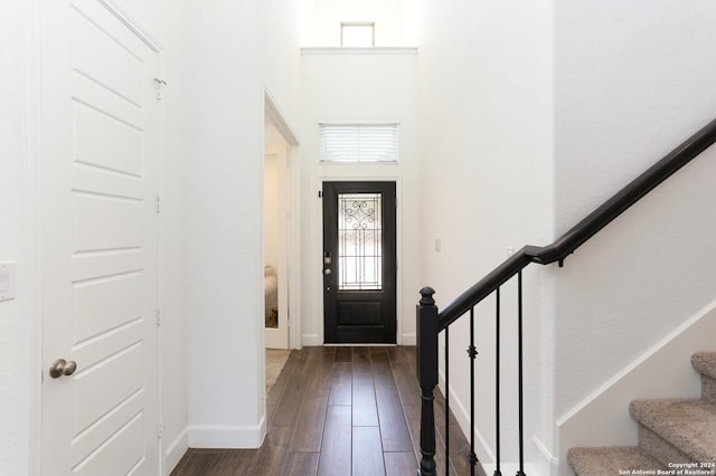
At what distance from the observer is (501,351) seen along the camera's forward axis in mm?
1815

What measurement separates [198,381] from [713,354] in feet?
8.65

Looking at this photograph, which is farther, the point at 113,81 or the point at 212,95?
the point at 212,95

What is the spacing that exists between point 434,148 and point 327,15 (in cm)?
356

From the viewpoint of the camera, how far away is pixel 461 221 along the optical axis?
248 cm

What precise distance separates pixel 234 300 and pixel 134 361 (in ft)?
2.04

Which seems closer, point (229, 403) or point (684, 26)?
point (684, 26)

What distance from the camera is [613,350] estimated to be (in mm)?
1337

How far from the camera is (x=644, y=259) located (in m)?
1.33

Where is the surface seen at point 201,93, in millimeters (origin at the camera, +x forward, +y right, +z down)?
(2186, -1016, -943)

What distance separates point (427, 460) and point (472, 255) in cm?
132

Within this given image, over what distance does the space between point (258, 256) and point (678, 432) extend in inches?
84.6

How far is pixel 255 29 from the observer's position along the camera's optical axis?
219 cm

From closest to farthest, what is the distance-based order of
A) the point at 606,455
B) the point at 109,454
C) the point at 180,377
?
1. the point at 606,455
2. the point at 109,454
3. the point at 180,377

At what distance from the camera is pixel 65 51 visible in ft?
4.19

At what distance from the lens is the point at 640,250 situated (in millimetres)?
1328

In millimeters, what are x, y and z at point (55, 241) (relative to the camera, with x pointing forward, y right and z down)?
(1247, -1124, 15)

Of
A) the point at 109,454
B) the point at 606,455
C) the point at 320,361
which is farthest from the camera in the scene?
the point at 320,361

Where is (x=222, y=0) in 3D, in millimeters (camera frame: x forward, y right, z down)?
(2170, -879, -1537)

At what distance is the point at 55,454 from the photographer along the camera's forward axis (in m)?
1.24

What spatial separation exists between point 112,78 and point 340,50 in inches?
128

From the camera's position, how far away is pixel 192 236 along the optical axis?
218cm
